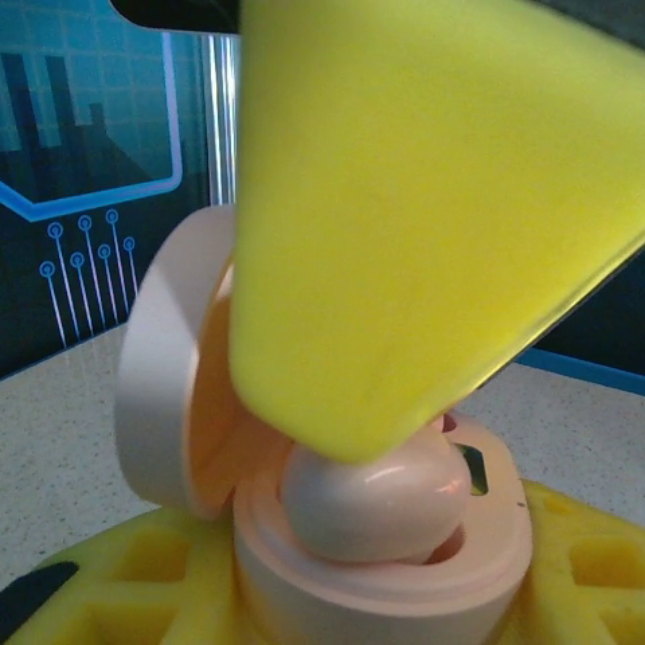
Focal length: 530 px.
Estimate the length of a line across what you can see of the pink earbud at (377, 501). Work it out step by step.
Actual size ≈ 2.0 cm
Endpoints: (288, 516), (471, 486)
Size in pixels = √((471 - 288)² + (516 - 486)²) = 185 px
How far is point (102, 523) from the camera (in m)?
0.37
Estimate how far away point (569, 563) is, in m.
0.07
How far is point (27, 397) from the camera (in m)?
0.50
